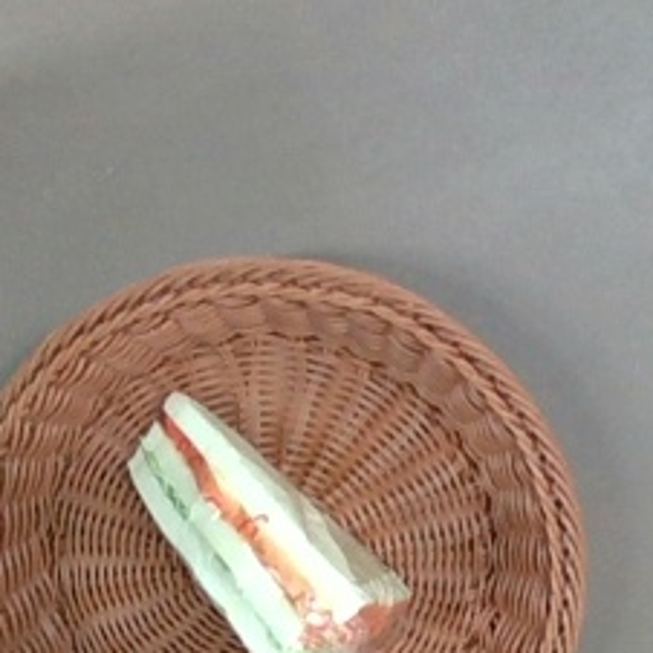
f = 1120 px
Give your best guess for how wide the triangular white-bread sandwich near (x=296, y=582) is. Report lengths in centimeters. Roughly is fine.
6 centimeters
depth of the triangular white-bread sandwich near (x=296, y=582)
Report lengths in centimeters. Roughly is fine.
45 centimeters
